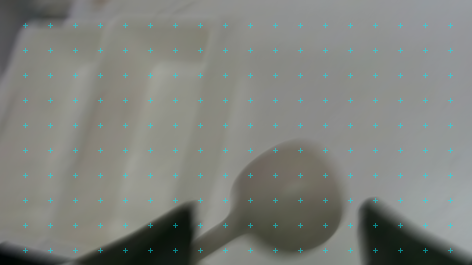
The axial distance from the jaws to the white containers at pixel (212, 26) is 28.6 cm.
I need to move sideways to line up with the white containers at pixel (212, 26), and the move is 7.7 cm to the left.
